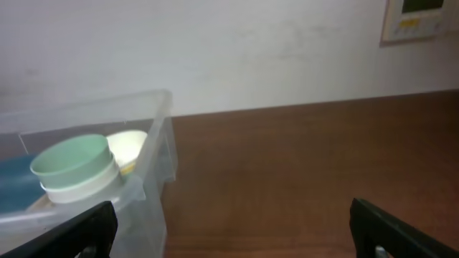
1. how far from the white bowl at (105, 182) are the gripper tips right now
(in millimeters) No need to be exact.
212
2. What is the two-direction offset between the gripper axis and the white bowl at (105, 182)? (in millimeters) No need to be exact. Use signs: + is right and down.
[-136, 90]
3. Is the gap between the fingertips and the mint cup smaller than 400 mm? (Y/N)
Y
